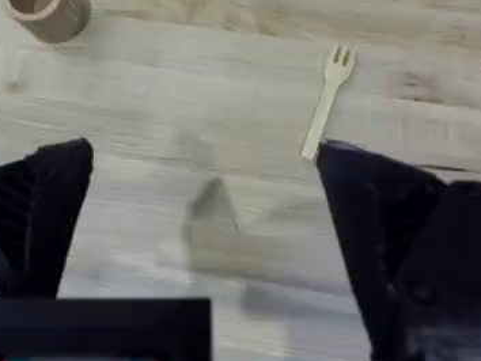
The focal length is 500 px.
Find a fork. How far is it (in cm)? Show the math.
Location: (329, 95)
Endpoints: (302, 153), (347, 45)
Span in pixels = √((347 - 302)² + (153 - 45)²) = 117 px
True span ≈ 11.1 cm
Depth = focal length · true span / span in pixels = 500 · 11.1 / 117 = 47.4 cm
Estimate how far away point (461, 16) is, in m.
0.467
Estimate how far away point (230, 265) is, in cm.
43.8
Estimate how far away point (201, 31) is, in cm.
48.2
